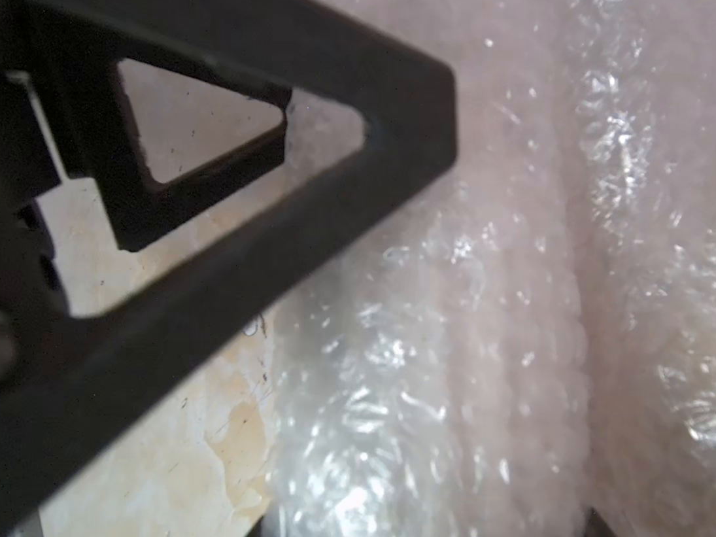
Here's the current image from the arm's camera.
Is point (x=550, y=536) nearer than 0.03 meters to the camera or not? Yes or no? no
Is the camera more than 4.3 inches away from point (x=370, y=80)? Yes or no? no
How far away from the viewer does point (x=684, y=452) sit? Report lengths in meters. approx. 0.086 meters
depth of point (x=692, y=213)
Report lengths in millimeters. approx. 94 millimeters
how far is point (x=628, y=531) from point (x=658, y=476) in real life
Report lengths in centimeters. approx. 1.4 centimeters
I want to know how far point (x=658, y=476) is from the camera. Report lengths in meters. approx. 0.088 meters
